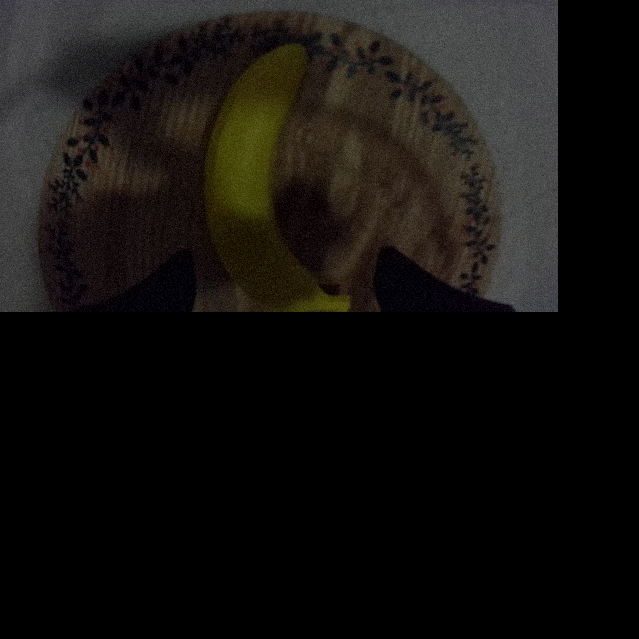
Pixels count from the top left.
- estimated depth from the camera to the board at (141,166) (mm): 168
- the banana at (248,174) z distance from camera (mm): 156
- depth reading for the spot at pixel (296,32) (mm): 167
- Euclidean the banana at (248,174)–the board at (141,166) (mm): 63
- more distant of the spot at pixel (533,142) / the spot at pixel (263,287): spot at pixel (533,142)
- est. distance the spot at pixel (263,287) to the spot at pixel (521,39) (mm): 278
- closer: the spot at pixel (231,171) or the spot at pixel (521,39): spot at pixel (231,171)
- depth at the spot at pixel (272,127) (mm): 159
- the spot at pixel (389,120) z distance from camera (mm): 182
